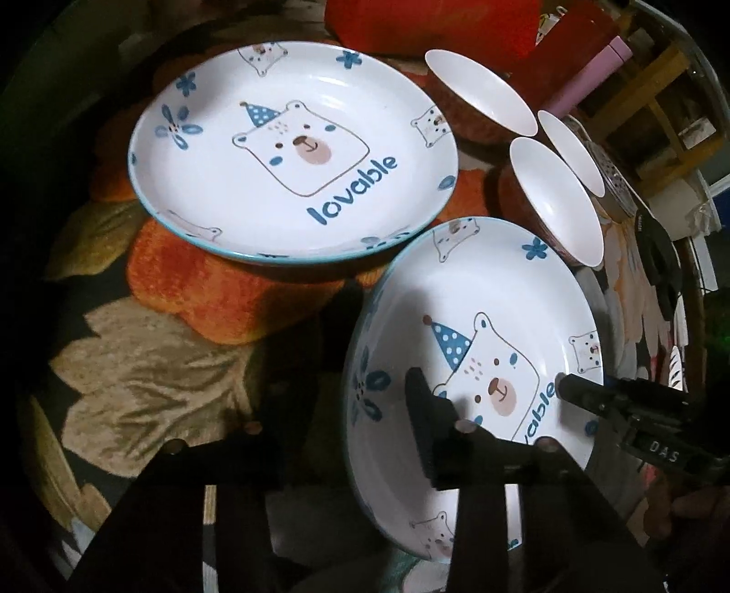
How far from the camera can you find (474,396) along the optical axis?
0.461ft

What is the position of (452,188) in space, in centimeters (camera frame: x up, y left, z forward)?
(5.9, -4.5, 13.0)

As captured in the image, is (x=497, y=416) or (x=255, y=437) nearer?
(x=255, y=437)

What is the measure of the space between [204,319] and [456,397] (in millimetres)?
134

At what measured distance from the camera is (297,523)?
0.106 m

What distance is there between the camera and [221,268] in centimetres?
12.8

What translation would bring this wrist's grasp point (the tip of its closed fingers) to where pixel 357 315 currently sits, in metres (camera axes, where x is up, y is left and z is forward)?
(0.029, 0.003, 0.012)

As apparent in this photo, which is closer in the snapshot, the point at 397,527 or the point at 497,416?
the point at 397,527

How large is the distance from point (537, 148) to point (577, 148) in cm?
13.7

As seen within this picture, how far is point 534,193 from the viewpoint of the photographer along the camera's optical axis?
0.620 ft

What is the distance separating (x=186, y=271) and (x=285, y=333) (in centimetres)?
6.1

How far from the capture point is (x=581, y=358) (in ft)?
0.503

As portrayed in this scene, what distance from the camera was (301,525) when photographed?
0.351ft

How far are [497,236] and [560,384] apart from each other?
0.375 ft

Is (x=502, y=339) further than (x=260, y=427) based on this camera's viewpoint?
Yes

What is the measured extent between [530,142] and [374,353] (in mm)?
197

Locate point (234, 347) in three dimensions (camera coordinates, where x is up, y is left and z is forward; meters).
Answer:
(-0.020, 0.061, 0.121)

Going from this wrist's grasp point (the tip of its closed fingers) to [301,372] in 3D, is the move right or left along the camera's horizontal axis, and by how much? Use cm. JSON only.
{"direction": "left", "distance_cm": 2.9}

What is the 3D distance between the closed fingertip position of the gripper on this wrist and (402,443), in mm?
38

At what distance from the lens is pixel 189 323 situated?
0.117 metres

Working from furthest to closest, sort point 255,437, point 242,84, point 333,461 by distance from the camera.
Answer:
1. point 242,84
2. point 333,461
3. point 255,437

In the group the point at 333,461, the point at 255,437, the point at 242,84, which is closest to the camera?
the point at 255,437

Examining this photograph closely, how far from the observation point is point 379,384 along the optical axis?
0.411 feet

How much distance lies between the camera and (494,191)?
199 mm

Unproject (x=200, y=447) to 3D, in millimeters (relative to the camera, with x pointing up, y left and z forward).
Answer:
(-47, 54, 72)

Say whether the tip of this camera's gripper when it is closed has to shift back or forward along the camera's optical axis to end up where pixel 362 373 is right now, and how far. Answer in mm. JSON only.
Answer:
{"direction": "back", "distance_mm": 18}

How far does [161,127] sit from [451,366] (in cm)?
21.7
